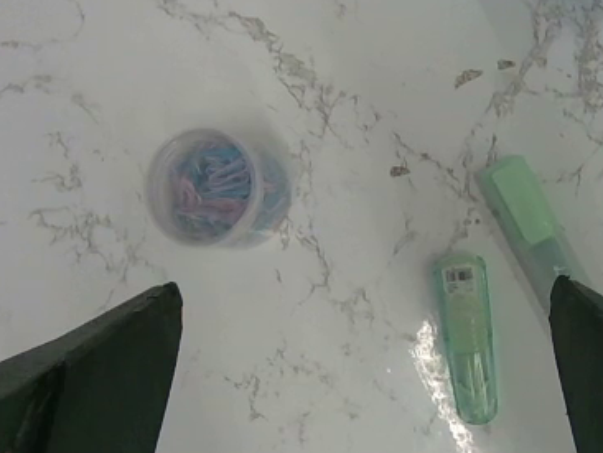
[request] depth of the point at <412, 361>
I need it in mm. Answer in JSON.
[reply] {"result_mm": 337}
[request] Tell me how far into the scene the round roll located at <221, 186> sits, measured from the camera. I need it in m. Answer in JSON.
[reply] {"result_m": 0.324}
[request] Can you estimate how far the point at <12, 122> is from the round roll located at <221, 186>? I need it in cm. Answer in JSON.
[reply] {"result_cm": 17.2}
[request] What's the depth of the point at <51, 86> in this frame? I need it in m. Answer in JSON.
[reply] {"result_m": 0.409}
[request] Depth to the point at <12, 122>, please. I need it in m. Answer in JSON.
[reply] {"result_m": 0.416}
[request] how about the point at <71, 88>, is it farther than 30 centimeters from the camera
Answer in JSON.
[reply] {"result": true}
